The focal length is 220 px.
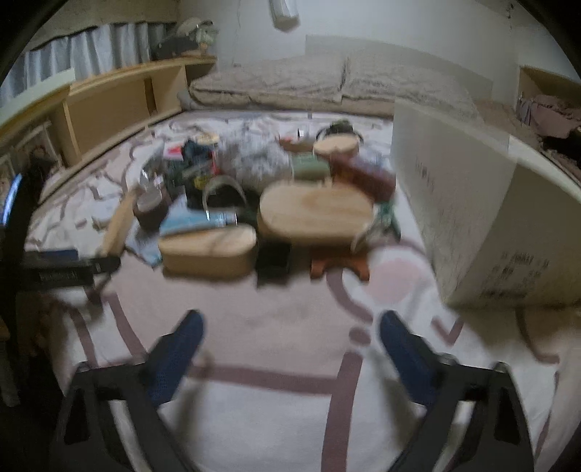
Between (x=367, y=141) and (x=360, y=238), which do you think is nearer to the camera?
(x=360, y=238)

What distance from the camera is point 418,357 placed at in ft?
0.225

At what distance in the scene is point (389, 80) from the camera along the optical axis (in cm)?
65.5

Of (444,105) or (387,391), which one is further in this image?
(444,105)

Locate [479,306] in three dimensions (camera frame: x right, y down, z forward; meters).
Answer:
(0.145, 0.046, 0.126)

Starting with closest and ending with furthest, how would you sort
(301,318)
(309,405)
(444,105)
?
(309,405) → (301,318) → (444,105)

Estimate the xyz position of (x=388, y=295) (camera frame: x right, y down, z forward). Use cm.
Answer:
(6.6, 3.4, 14.5)

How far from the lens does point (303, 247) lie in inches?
7.19

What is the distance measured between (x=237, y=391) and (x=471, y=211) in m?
0.175

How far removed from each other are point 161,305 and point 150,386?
0.331ft

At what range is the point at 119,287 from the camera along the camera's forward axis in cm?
14.9

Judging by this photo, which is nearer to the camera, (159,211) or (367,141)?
(159,211)

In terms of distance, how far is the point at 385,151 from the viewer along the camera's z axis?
14.15 inches

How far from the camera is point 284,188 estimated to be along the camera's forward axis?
0.572 ft

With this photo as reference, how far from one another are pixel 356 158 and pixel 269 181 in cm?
14.0

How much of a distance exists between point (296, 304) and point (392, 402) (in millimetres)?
88

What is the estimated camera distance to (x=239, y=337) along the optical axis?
0.415 feet

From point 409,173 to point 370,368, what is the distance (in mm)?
217

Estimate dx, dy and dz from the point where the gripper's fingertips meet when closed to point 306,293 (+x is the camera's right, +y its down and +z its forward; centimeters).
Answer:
(0.7, -0.4, 2.2)

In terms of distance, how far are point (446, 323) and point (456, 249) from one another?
0.052 metres

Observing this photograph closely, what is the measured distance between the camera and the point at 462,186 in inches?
4.60

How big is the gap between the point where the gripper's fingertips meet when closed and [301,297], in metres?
0.020

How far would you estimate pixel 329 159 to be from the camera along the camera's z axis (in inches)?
9.40

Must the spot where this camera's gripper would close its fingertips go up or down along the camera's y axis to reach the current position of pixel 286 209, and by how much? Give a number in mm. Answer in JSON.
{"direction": "up", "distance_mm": 64}

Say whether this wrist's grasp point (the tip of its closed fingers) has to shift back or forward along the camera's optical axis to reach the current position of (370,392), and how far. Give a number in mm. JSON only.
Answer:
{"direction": "back", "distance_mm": 32}

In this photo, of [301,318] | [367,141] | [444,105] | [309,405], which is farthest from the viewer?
[444,105]

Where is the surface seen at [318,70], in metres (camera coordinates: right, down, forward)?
(0.095, -0.703, 0.684)
